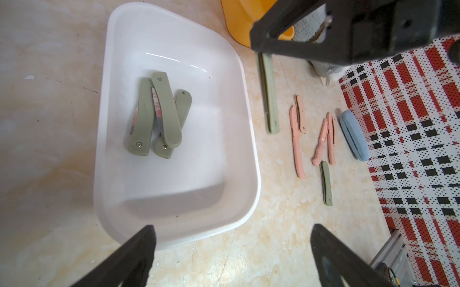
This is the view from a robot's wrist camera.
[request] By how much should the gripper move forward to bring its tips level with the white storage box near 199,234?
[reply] 1.4 in
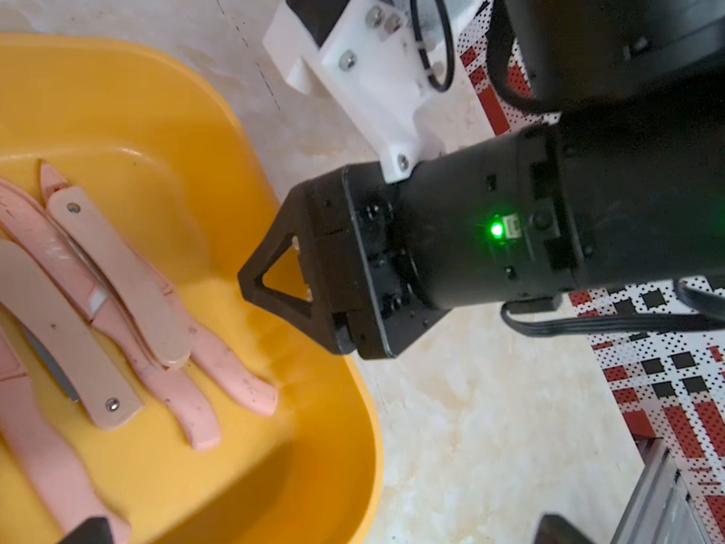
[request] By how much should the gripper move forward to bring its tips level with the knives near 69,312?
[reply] 4.7 in
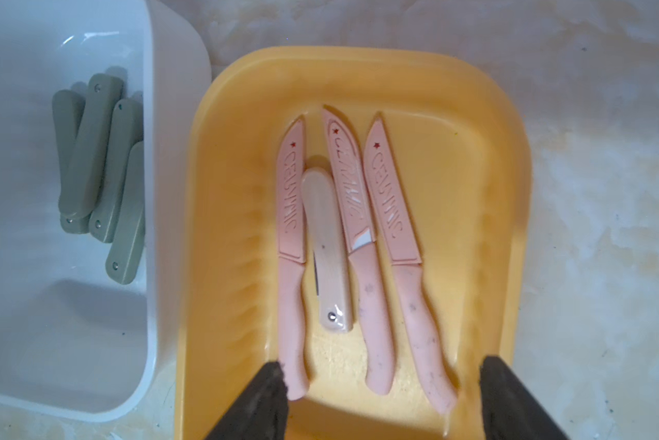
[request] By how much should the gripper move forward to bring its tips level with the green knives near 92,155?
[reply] 6.5 in
